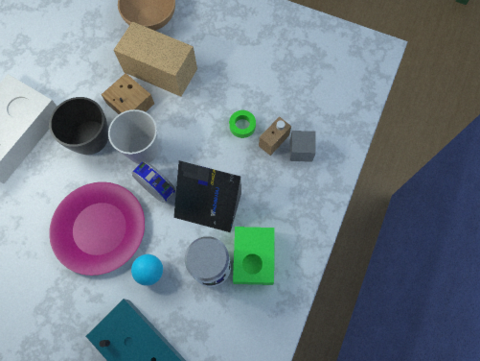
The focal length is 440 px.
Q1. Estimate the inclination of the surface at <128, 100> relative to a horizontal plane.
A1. Around 0°

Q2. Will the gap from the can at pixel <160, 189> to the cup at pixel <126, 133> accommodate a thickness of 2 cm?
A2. No

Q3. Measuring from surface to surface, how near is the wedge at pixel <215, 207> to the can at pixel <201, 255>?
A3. Around 4 cm

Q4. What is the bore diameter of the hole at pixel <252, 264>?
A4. Around 4 cm

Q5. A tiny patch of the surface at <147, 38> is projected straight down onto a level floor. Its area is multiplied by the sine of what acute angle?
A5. Around 90°

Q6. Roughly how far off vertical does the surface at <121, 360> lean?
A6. Around 90°

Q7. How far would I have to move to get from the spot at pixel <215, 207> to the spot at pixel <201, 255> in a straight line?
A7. Around 12 cm

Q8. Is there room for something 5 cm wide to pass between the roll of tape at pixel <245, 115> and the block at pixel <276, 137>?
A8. No

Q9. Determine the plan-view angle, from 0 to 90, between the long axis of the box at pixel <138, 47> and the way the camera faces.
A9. Around 62°

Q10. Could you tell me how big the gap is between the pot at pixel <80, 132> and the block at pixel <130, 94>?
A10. Around 3 cm

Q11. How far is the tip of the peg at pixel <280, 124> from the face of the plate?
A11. Around 1 cm

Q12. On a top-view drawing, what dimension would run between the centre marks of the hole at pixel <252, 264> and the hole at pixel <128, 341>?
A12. Around 25 cm

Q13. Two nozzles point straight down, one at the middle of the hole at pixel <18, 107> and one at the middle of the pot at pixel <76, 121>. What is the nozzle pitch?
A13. Around 13 cm

